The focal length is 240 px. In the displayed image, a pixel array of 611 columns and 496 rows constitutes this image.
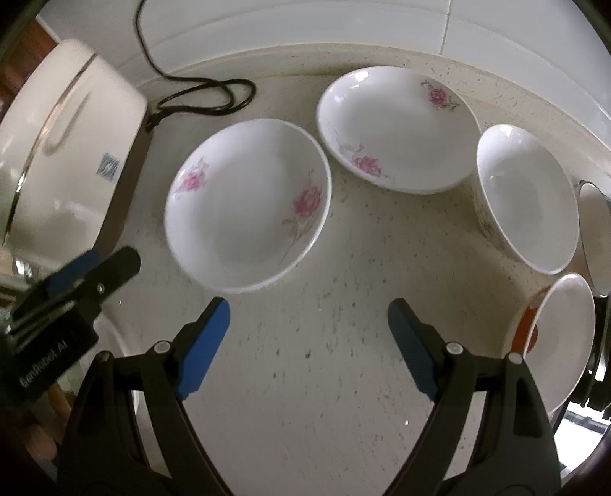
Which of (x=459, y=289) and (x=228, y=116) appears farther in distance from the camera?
(x=228, y=116)

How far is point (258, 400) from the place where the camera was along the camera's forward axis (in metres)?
0.17

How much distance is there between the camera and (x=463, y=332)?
0.530ft

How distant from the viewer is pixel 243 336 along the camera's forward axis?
191mm

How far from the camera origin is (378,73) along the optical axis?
23.2cm

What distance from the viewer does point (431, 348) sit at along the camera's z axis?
2.88 inches

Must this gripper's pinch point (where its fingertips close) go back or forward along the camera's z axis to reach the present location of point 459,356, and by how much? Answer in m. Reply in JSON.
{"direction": "back", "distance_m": 0.063}

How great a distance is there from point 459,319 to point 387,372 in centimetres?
7.7

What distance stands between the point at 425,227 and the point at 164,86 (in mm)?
477

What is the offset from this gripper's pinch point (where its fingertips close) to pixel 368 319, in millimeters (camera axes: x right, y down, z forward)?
(49, 22, 50)

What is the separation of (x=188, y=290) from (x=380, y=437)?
23.1cm

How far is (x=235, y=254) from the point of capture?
211mm

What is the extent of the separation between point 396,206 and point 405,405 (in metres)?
0.18

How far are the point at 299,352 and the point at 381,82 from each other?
31.7 centimetres

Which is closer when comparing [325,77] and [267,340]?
[267,340]

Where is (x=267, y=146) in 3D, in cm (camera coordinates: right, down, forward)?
(-4.0, -10.4, 22.9)

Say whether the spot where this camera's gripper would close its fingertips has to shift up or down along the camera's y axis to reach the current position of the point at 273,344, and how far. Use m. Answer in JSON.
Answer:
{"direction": "down", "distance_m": 0.047}

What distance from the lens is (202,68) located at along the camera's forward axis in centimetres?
27.9

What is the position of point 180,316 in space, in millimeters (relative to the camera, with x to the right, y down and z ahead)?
(-128, 72, 208)

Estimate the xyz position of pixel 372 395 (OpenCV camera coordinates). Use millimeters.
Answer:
(55, 124, 162)

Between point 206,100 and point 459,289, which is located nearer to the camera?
point 459,289

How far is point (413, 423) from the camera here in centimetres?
14.5

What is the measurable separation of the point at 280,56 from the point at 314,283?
1.043 feet

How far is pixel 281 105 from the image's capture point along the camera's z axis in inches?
10.73

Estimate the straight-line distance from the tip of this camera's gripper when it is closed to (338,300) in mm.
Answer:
64
